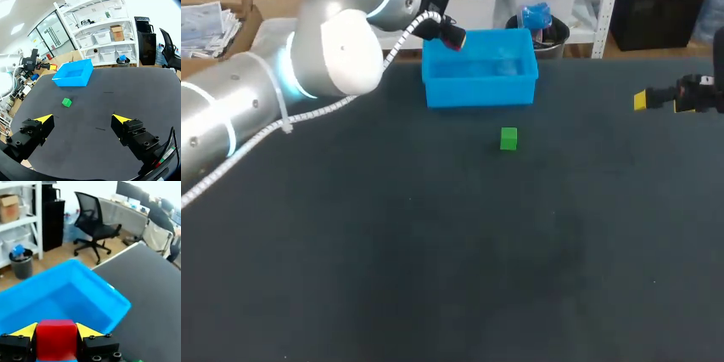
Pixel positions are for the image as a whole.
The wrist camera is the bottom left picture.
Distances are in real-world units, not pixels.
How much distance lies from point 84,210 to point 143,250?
1.08 meters

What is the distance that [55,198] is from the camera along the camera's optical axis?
1.36 metres

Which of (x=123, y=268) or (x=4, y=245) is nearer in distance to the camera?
(x=123, y=268)

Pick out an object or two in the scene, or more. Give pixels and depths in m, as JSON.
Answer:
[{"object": "open blue plastic box", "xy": [63, 298], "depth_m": 0.288}, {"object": "red cube", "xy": [57, 341], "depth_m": 0.088}]

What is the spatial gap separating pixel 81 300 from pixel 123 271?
0.690 ft

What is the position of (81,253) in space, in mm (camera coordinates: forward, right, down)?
(1760, -126, -255)

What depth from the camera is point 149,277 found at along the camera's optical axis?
17.76 inches

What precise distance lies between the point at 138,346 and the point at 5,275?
1.41 m

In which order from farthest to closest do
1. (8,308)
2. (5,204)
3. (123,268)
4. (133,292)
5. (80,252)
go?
(80,252) > (5,204) > (123,268) > (133,292) > (8,308)

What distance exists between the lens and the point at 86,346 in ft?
0.23

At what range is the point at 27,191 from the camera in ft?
3.99

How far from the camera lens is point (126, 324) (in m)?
0.28

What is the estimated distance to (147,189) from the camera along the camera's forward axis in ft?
7.45

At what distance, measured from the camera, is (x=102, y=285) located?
0.26 meters

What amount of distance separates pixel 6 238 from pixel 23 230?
0.23 metres

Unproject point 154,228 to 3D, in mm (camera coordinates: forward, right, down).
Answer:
(1606, 978, -616)

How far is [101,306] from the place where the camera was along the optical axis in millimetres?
284

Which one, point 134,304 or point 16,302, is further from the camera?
point 134,304
